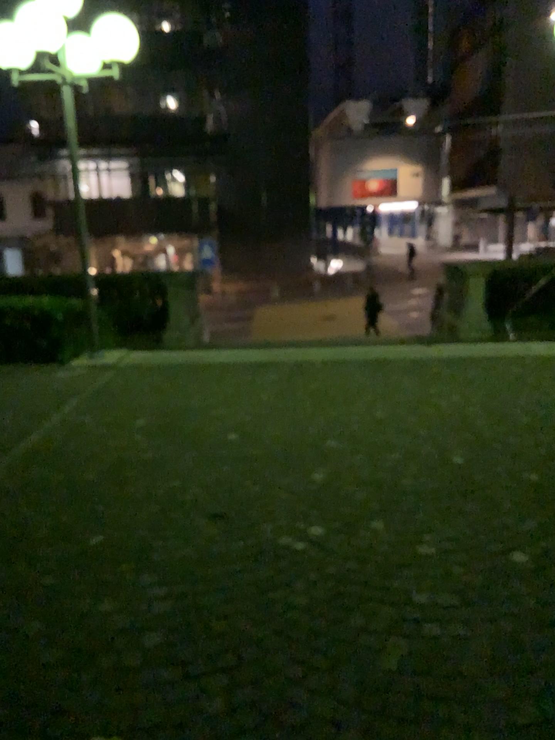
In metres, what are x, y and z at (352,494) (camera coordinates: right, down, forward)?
(0.44, 0.77, 3.64)

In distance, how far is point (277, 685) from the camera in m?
2.12

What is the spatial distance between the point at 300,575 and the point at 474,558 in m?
0.81

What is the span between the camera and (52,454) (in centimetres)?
442

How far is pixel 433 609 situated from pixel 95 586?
4.75ft

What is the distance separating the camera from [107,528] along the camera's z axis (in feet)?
10.8

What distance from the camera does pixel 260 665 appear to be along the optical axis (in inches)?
87.7

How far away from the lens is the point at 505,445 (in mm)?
4344

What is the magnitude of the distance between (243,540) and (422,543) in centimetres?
88

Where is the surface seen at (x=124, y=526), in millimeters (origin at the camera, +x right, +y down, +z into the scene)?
(-802, 867, 3312)

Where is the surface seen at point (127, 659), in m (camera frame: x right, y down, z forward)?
(-0.54, 1.09, 2.29)

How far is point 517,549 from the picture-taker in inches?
117

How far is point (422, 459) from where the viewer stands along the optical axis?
414 centimetres

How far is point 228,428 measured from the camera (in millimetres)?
4941

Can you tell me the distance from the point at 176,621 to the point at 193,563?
0.43 m

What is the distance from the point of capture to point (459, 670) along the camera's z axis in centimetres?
217

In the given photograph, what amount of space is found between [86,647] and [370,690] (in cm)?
106
